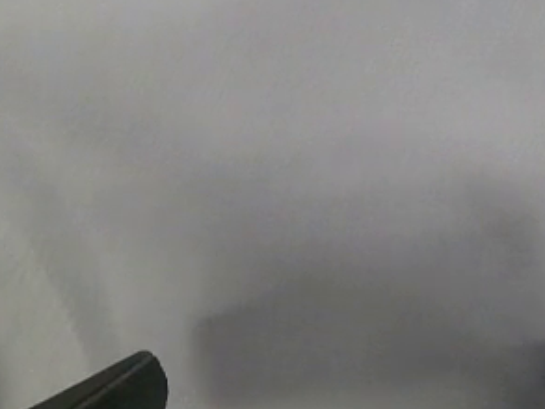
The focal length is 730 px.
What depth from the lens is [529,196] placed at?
14.0 centimetres

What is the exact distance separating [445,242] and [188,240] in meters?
0.06

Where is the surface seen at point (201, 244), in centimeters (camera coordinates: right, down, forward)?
(-1.5, 0.9, 16.1)

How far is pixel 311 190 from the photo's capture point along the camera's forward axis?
15.3 cm

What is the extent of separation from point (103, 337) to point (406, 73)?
9.0 centimetres

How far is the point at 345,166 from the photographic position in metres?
0.15

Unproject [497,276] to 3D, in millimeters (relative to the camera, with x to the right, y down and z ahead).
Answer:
(46, 15, 145)

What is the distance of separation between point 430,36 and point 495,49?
0.042ft

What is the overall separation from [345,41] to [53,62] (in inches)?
2.43

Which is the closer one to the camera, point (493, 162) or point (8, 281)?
point (493, 162)

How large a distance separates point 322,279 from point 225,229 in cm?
2.3

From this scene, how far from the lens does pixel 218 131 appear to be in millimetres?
156

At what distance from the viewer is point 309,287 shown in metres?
0.16

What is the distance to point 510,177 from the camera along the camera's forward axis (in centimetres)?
14.1

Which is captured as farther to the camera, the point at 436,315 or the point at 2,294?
the point at 2,294

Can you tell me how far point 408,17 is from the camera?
0.14 m

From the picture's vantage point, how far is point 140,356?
0.15m

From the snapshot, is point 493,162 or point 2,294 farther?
point 2,294

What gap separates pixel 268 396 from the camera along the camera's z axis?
163mm

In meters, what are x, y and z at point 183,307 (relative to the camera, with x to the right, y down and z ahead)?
(-0.019, 0.023, 0.165)

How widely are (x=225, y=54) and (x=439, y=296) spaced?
66 mm
